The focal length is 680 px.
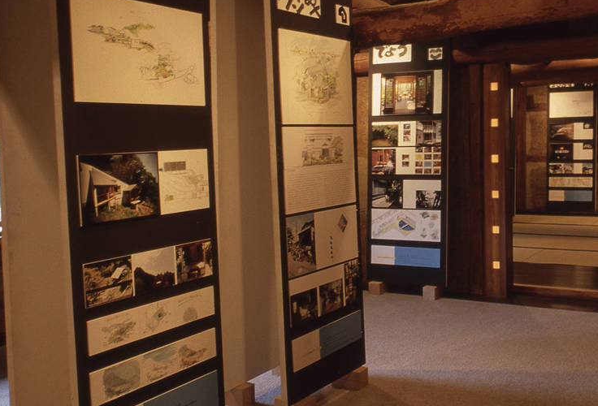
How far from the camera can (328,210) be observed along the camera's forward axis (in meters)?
3.88

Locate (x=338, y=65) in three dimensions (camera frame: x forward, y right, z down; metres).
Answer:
(3.96, 0.23, -0.80)

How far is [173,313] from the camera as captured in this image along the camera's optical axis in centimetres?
294

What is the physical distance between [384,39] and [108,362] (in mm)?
3103

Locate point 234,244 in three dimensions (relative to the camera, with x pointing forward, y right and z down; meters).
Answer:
(3.84, -0.36, 0.23)

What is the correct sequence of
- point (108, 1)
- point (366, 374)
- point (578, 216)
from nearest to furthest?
point (108, 1) < point (366, 374) < point (578, 216)

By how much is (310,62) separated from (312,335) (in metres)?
1.50

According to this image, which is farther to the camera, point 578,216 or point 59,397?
point 578,216

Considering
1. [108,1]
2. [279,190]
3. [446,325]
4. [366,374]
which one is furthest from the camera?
[446,325]

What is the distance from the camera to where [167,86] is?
9.44 feet

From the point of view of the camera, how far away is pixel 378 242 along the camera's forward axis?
260 inches

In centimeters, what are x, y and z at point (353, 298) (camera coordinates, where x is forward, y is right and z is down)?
(413, 33, 58)

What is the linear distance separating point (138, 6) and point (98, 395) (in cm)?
154

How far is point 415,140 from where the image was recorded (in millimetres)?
6352

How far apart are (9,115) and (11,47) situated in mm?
264

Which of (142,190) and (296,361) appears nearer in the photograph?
(142,190)

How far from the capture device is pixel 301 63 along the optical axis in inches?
144

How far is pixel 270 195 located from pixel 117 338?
1.61 metres

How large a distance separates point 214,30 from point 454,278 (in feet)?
12.9

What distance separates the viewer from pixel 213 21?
3.57 meters

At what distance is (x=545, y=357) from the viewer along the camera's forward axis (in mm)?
4650

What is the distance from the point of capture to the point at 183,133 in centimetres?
296

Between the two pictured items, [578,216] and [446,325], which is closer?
[446,325]
